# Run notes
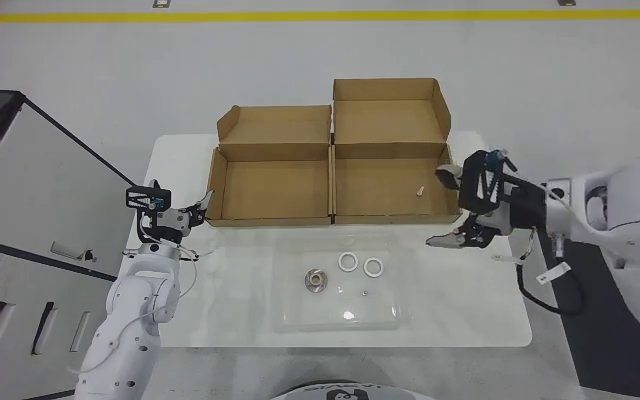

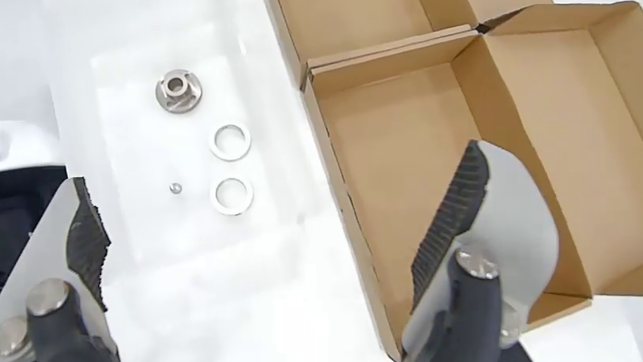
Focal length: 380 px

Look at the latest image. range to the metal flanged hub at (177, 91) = 458 mm
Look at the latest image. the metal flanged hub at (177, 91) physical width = 56 mm
